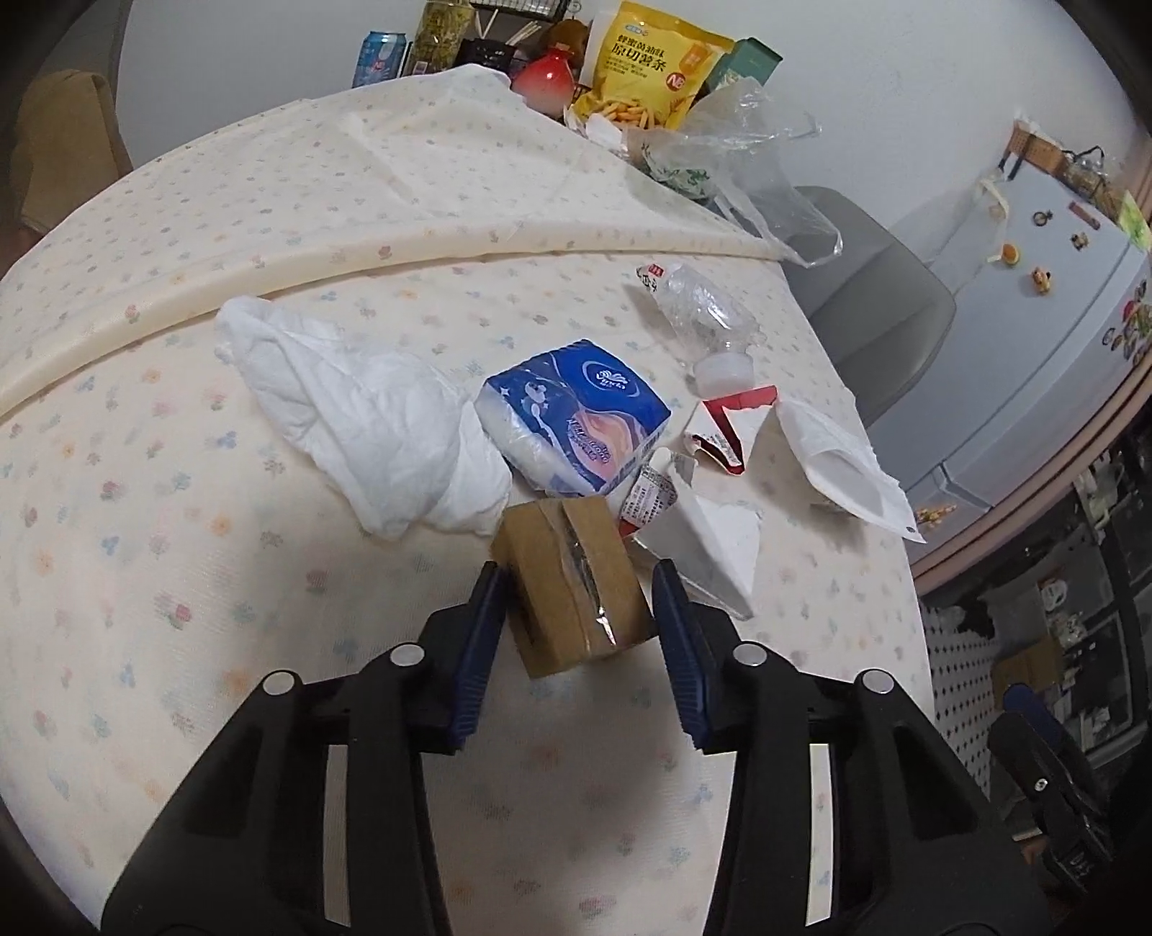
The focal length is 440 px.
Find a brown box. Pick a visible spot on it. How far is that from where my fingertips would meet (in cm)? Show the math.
Where the fingertips would meet: pixel (575, 576), depth ≈ 13.1 cm
Brown box: pixel (582, 605), depth ≈ 11.1 cm
Forward = object depth - fingertip depth = 11.1 - 13.1 = -2.0 cm
Right of the fingertips ≈ 0.2 cm
Down from the fingertips ≈ 0.3 cm
Distance = sqrt(forward^2 + right^2 + down^2) = sqrt((-2.0)^2 + 0.2^2 + 0.3^2) = 2.0 cm
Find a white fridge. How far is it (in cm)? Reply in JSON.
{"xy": [954, 427], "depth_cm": 79.6}
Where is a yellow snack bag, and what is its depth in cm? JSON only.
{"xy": [657, 96], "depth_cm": 54.8}
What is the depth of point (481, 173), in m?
0.320
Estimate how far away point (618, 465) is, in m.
0.150
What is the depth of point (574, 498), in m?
0.131
